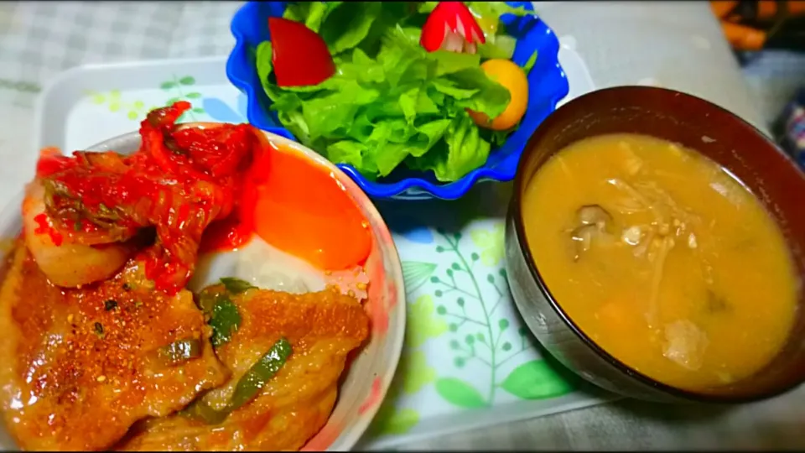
Input: What does the yellow vegetable piece seen at (x=515, y=91) measure across? Measure in m.
Output: 0.025 metres.
Input: In the real world, how wide is the red bell pepper piece seen at (x=298, y=54)?
[A] 0.048 metres
[B] 0.033 metres
Output: [B] 0.033 metres
Input: Kindly provide the distance between the yellow vegetable piece seen at (x=515, y=91) and the red bell pepper piece seen at (x=298, y=54).
[A] 0.045 metres
[B] 0.172 metres
[C] 0.337 metres
[D] 0.088 metres
Output: [D] 0.088 metres
